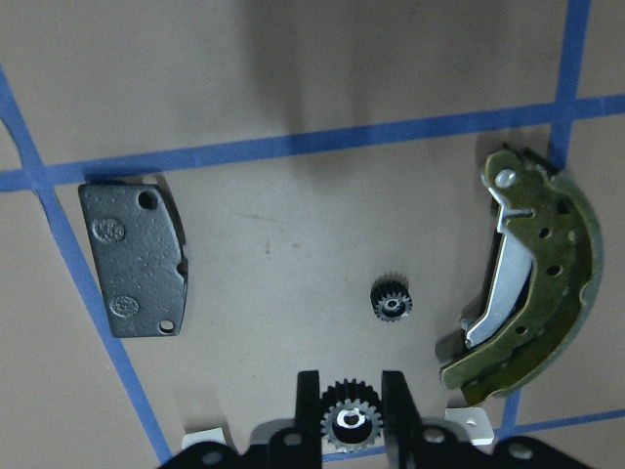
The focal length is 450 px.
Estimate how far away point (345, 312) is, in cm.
23.1
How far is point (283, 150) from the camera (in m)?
0.186
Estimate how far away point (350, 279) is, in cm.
22.1
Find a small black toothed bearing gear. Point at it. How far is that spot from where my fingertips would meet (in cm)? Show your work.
Where the fingertips would meet: at (350, 398), depth ~ 16.0 cm
Small black toothed bearing gear: at (392, 302), depth ~ 22.5 cm
Forward = object depth - fingertip depth = 22.5 - 16.0 = 6.5 cm
Right of the fingertips ~ 2.6 cm
Down from the fingertips ~ -2.5 cm
Distance = sqrt(forward**2 + right**2 + down**2) = sqrt(6.5**2 + 2.6**2 + (-2.5)**2) = 7.4 cm
